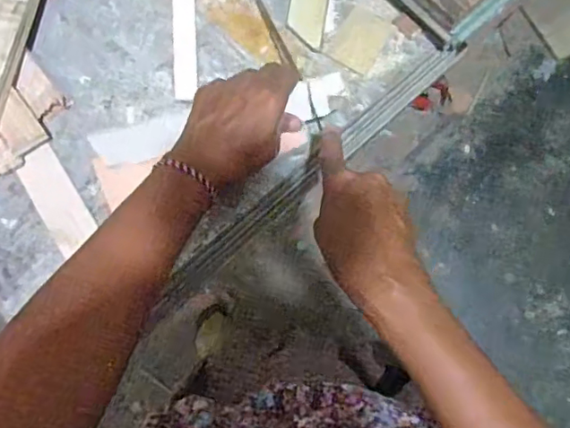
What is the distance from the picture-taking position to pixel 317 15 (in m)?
0.512

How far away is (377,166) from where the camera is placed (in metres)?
1.344

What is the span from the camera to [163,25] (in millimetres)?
530

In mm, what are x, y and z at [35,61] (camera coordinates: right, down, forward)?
(-228, -141, 516)

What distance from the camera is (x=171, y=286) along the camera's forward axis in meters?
0.486

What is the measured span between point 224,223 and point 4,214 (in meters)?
0.193

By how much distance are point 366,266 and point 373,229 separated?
0.023 m

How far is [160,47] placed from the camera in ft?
1.722

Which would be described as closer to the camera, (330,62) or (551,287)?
(330,62)

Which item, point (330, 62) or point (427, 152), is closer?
point (330, 62)

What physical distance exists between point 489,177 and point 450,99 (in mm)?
220

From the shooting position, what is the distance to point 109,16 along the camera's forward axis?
1.749ft

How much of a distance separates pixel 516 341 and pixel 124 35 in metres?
1.142

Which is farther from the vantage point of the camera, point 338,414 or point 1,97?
point 1,97

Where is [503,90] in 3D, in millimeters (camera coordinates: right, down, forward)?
(555, -315, 1358)

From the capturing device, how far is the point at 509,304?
130.5 cm

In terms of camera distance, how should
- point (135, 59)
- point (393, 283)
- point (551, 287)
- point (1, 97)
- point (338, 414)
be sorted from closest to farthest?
point (393, 283), point (338, 414), point (1, 97), point (135, 59), point (551, 287)

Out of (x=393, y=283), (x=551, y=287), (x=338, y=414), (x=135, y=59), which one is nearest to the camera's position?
(x=393, y=283)

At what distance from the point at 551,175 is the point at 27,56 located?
1.212m

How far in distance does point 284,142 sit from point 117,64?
0.187 meters

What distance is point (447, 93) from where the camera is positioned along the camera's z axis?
1341 millimetres

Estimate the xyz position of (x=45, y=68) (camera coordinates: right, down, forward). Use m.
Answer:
(-0.220, -0.135, 0.520)
